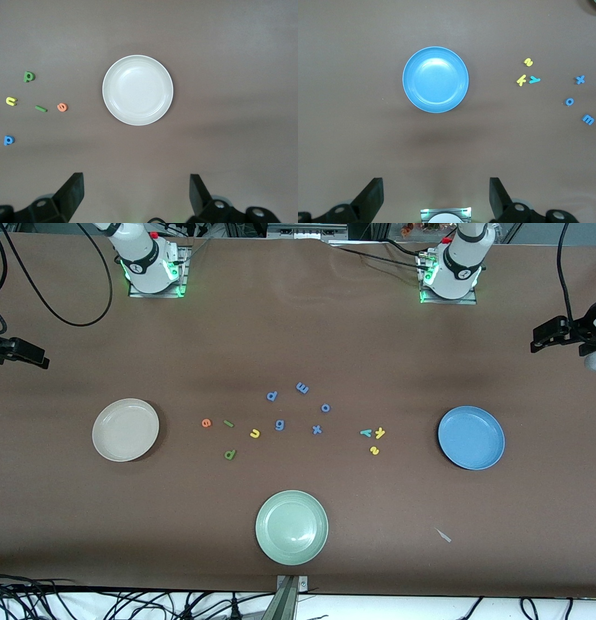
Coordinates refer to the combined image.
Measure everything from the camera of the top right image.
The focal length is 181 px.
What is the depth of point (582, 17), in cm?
52.6
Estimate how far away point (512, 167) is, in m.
0.65
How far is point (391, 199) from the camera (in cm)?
67.8
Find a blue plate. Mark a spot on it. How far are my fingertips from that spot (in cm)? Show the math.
Where the fingertips would meet: at (437, 181), depth ≈ 16.4 cm
Blue plate: at (435, 78), depth ≈ 55.8 cm
Ahead = object depth - fingertip depth = 55.8 - 16.4 = 39.4 cm
Right of the fingertips ≈ -3.1 cm
Down from the fingertips ≈ -17.0 cm
Straight-line distance = √(ahead² + right² + down²) = √(39.4² + (-3.1)² + (-17.0)²) = 43.0 cm
